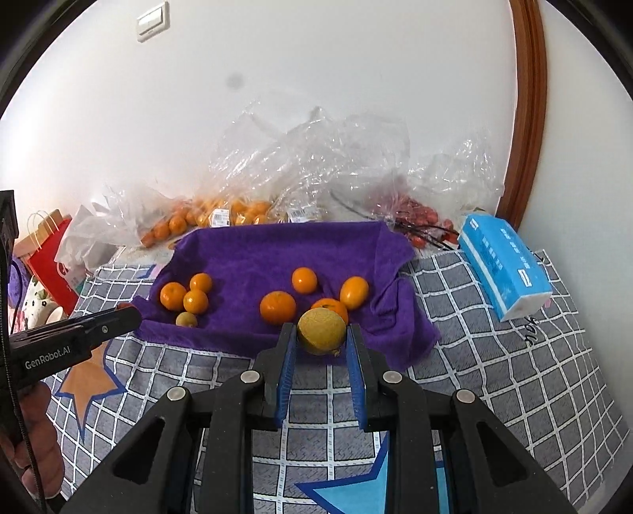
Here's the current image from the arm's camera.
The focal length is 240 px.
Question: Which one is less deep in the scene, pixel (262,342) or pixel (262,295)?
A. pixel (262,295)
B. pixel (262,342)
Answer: B. pixel (262,342)

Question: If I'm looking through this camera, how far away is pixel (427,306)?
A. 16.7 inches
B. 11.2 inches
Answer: B. 11.2 inches

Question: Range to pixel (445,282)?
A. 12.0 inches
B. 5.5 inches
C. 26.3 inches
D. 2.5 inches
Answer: A. 12.0 inches

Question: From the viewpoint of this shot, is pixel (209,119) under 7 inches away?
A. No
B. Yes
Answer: A. No

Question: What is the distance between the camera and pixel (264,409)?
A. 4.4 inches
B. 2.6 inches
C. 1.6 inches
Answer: B. 2.6 inches

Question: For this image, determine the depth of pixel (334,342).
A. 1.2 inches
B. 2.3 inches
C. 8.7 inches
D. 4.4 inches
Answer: D. 4.4 inches

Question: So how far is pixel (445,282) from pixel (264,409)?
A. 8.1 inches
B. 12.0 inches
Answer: B. 12.0 inches

